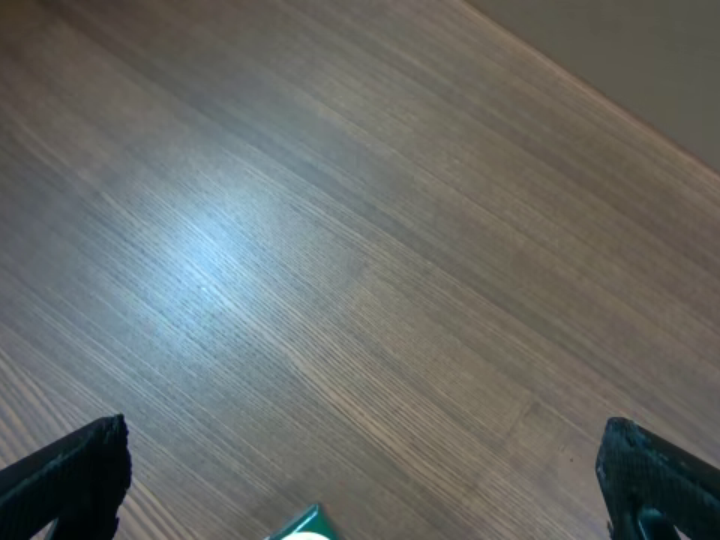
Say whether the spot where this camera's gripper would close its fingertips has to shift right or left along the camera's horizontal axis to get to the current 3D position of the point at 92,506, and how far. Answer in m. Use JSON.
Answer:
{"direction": "left", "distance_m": 0.047}

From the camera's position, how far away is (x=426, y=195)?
1.372 ft

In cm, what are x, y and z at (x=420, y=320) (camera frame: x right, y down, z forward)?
(4.8, 3.9, 38.2)

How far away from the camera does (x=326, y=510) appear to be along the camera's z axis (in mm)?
334

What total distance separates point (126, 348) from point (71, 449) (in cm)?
30.8

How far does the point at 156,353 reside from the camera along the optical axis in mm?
359

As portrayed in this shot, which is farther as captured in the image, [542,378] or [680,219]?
[680,219]

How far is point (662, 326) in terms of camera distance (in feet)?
1.30

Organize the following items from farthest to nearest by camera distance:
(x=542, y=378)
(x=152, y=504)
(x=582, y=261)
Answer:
(x=582, y=261)
(x=542, y=378)
(x=152, y=504)

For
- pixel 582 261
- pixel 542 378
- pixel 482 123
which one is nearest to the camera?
pixel 542 378

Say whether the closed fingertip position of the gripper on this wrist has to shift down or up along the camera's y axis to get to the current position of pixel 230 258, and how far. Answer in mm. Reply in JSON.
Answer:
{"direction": "up", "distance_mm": 43}

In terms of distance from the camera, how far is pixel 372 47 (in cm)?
46.7

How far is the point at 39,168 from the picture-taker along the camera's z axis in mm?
399

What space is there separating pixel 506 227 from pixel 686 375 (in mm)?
185

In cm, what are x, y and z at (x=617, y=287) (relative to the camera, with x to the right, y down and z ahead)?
(21.6, 1.4, 40.3)

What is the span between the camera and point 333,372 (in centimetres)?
36.4

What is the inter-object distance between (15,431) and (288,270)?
0.22 metres

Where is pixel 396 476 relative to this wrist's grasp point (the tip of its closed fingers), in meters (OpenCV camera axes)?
(0.026, 0.112, 0.249)

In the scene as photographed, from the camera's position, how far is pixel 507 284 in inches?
15.63

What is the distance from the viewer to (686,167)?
1.466ft

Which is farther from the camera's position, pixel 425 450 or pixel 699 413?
pixel 699 413

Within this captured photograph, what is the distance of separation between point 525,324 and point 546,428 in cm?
8.0

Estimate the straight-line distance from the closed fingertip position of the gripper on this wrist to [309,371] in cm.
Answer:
27.4

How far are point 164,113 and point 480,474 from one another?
0.39 metres

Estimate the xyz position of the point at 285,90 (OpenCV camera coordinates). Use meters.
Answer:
(-0.067, -0.163, 0.443)

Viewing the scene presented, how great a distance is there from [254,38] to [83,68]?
0.505 feet

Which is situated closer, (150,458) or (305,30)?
(150,458)
